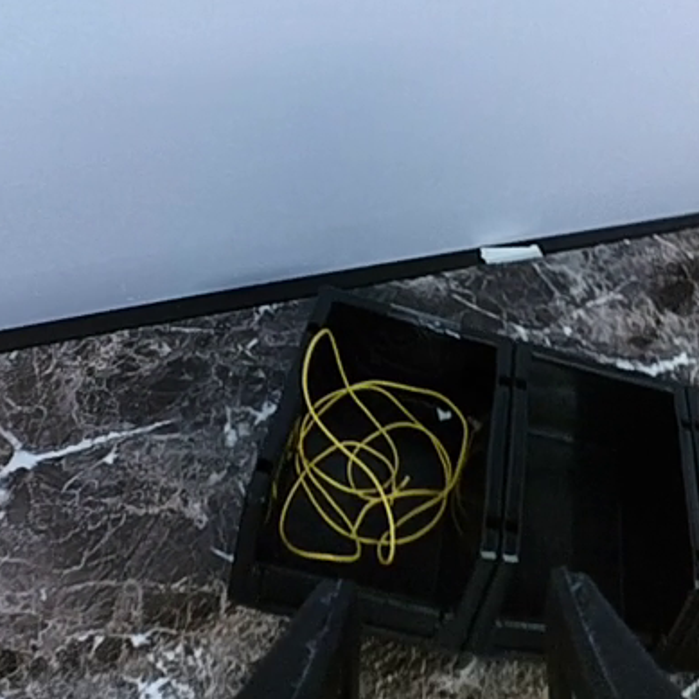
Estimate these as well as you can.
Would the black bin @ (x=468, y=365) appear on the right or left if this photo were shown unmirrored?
Right.
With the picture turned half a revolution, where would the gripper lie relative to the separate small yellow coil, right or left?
Left.
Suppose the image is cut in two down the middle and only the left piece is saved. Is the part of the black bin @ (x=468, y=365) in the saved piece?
No.
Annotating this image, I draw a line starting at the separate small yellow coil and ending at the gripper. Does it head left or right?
Right.
